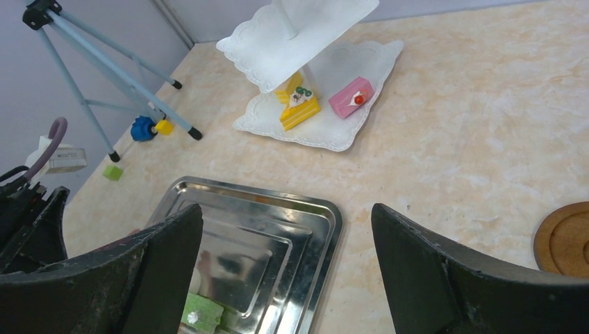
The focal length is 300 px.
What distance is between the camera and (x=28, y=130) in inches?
26.07

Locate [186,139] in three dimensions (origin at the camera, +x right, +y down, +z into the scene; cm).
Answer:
(-23.3, -6.4, 64.6)

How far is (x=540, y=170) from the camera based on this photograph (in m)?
0.335

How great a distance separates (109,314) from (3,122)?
0.807 m

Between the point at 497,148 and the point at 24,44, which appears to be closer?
the point at 497,148

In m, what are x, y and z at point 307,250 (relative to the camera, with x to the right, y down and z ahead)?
(0.016, 0.105, 0.391)

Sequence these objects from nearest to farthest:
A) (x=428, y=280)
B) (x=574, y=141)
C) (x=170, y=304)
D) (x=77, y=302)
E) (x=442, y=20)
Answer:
1. (x=77, y=302)
2. (x=428, y=280)
3. (x=170, y=304)
4. (x=574, y=141)
5. (x=442, y=20)

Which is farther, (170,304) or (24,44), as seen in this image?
(24,44)

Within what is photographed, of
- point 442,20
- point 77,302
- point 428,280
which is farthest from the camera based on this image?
point 442,20

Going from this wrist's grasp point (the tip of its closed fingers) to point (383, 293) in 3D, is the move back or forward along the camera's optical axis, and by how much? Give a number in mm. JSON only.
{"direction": "forward", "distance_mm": 179}

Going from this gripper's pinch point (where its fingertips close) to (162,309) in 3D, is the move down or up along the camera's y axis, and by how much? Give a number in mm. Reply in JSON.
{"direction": "down", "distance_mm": 27}

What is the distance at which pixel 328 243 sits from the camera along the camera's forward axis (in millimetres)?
378

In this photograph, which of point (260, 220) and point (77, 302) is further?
point (260, 220)

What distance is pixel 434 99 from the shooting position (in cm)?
44.7

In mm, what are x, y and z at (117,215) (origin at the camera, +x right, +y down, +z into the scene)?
(-356, 92, 596)

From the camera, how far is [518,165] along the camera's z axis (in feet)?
1.135

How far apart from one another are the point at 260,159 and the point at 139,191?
11.02 inches

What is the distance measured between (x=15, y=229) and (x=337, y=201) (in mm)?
360

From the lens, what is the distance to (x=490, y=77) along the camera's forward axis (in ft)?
1.412

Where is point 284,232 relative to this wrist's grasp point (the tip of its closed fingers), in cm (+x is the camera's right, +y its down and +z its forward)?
(-1.0, 6.8, 27.1)

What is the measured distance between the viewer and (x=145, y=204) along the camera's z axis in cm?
57.9

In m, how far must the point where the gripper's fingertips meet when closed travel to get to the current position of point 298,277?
0.254

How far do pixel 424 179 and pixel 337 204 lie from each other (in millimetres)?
117

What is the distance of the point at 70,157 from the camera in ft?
1.192

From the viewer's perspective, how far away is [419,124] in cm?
43.4

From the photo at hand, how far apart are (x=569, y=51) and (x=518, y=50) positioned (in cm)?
5.7

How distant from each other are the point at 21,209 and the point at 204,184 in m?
0.259
